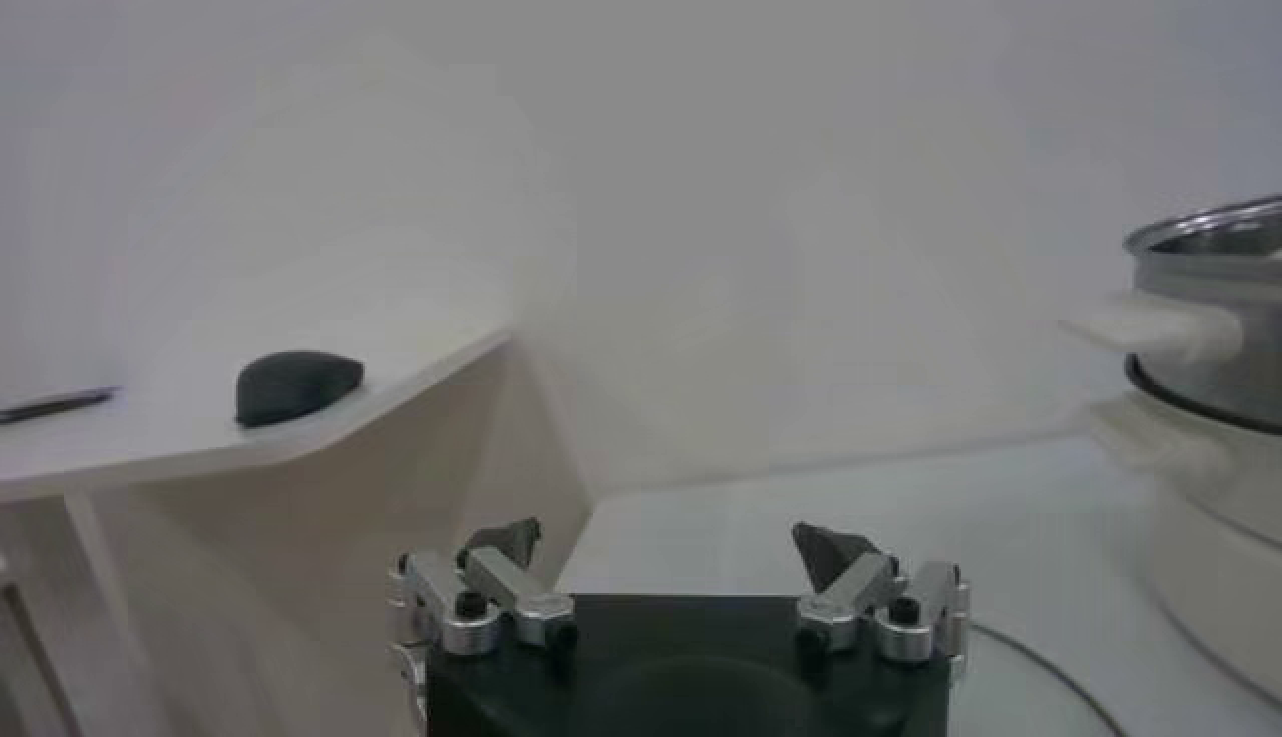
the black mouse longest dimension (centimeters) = 9
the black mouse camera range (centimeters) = 44
